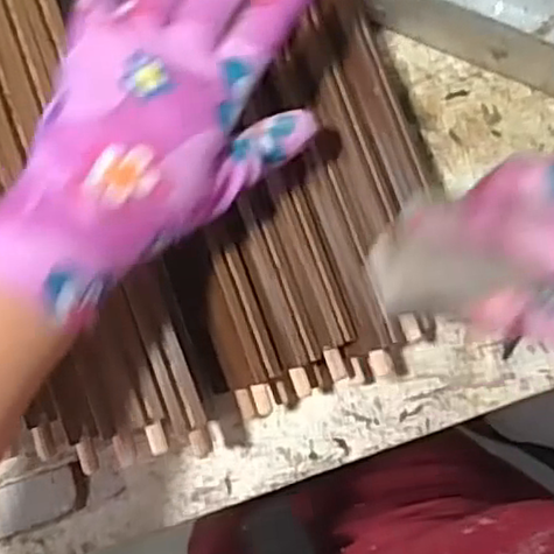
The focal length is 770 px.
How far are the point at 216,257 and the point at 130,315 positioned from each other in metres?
0.051

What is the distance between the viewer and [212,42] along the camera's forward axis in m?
0.323

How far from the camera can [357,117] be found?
39.6 centimetres

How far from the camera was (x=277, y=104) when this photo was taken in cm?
39.2

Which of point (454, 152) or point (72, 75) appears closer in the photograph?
point (72, 75)

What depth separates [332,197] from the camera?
15.51 inches

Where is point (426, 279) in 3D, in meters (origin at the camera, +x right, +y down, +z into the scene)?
(0.061, 0.001, 0.316)

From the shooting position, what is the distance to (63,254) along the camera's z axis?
288 mm

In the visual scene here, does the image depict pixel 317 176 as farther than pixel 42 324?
Yes

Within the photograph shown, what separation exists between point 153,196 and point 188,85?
0.163ft

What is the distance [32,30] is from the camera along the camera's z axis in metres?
0.375

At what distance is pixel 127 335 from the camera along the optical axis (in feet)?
1.210

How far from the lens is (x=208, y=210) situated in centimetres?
33.2

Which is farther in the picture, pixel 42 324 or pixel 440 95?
pixel 440 95

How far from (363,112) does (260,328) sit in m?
0.123

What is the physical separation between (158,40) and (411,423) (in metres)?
0.243

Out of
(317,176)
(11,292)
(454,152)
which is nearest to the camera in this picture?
(11,292)

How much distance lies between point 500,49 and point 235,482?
0.900 ft

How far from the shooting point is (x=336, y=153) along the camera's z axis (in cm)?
39.4

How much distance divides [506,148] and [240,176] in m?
0.180

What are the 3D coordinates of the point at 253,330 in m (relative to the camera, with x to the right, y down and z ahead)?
(-0.012, 0.026, 0.387)

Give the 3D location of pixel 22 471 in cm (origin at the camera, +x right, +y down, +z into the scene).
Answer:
(-13.3, 10.2, 41.2)

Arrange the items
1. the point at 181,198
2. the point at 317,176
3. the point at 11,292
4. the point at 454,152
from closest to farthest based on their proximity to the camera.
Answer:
the point at 11,292 < the point at 181,198 < the point at 317,176 < the point at 454,152
